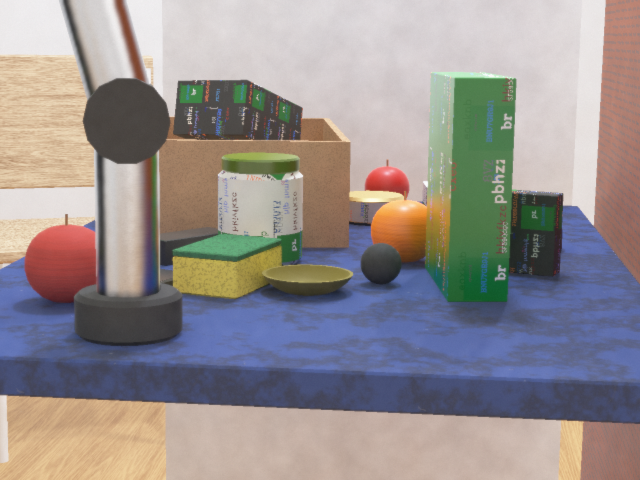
Depth estimate for the box seen at <535, 232>, please. Round it.
Answer:
The depth is 1.2 meters.
From the viewpoint of this shot, is the spot at <78, 432> under 5 meters away? (Y/N)
Answer:
Y
how far is the jar seen at <262, 199> from the bowl seen at <307, 276> in real life
Round it.
Answer:
Estimated: 0.1 meters.
Could you check which is nearer to the camera, the spot at <301, 207> or the sponge seen at <225, 265>?
Answer:
That's the sponge seen at <225, 265>.
Distance of the jar seen at <262, 199> from the lens? Round it.
Answer:
Looks like 1.2 meters.
